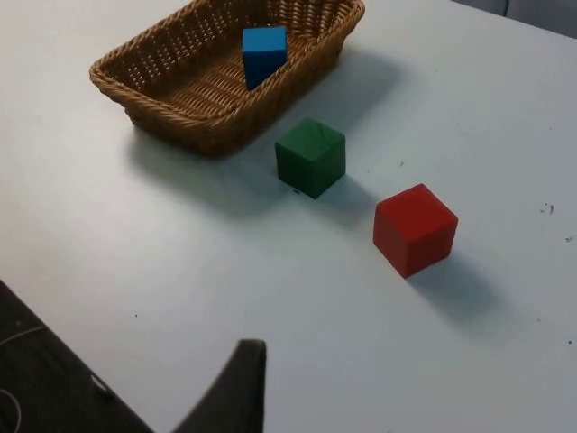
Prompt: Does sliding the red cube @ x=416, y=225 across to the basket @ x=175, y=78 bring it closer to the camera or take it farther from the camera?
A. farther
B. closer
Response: A

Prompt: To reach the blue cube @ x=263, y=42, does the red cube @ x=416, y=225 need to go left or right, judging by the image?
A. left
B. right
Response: A

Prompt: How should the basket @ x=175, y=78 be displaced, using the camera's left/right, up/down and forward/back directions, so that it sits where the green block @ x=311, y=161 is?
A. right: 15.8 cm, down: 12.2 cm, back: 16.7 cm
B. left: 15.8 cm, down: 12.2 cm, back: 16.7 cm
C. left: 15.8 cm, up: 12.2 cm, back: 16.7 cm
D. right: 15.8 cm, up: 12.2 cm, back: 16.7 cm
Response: A

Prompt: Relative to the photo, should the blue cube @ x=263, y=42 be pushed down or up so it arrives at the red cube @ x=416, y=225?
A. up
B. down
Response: B

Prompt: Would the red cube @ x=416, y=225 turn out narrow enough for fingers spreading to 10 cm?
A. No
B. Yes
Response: B

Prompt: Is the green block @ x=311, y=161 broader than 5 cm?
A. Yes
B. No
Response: A

